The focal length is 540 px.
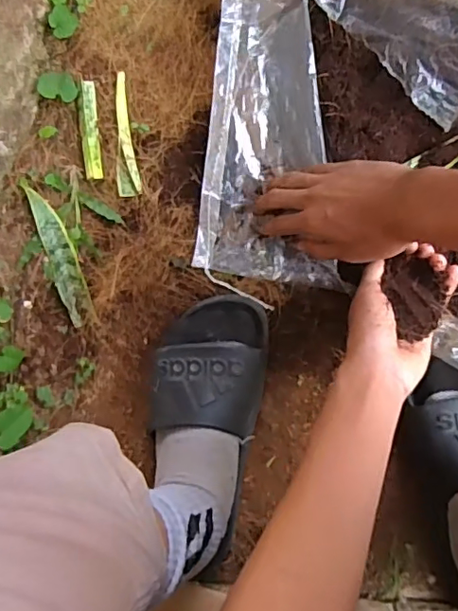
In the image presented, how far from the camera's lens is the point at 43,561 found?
0.805 ft

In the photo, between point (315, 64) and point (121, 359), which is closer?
point (315, 64)

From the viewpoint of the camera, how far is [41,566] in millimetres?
242

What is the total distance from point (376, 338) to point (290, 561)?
0.190 m

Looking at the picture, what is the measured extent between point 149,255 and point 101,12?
0.272m

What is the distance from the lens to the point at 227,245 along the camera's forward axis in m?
0.577

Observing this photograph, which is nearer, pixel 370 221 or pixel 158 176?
pixel 370 221

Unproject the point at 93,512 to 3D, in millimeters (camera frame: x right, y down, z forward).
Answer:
(-82, 122, 333)

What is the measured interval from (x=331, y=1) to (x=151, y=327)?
38.3 centimetres

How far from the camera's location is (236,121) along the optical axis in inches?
21.88

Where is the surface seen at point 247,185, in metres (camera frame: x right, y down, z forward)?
(0.019, -0.129, 0.571)

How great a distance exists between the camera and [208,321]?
1.818 ft

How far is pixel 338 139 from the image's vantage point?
54.4cm

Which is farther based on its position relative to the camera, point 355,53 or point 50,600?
point 355,53

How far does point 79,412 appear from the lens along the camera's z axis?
614mm

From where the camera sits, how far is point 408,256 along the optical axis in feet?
1.678

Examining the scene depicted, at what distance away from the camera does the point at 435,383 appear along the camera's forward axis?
0.564m

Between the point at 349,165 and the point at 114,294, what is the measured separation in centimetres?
27.3

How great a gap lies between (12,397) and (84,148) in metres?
0.280

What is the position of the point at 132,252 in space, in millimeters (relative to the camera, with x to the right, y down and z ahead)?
(-102, -57, 570)

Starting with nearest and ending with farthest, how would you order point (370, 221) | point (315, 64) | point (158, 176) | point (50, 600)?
point (50, 600), point (370, 221), point (315, 64), point (158, 176)

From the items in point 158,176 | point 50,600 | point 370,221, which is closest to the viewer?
point 50,600

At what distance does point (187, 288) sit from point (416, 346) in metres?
0.234
